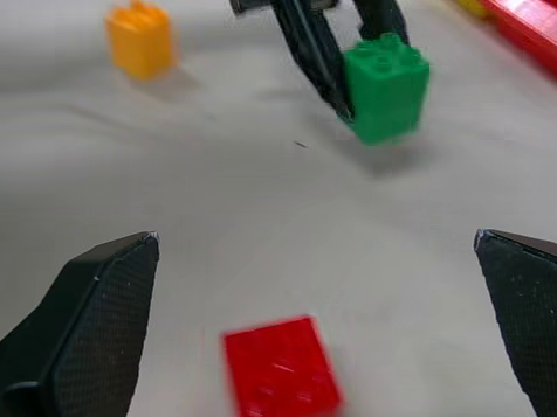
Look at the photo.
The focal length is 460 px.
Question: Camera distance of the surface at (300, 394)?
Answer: approx. 14.5 cm

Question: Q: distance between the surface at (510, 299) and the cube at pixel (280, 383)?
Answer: approx. 8.0 cm

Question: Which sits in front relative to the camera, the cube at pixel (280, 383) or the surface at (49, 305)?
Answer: the surface at (49, 305)

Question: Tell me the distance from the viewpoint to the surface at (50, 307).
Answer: approx. 6.7 cm

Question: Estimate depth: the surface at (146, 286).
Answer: approx. 9.4 cm

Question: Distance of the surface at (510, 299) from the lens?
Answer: approx. 9.0 cm

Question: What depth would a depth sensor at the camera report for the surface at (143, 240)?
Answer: approx. 9.4 cm

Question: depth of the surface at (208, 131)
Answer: approx. 27.4 cm

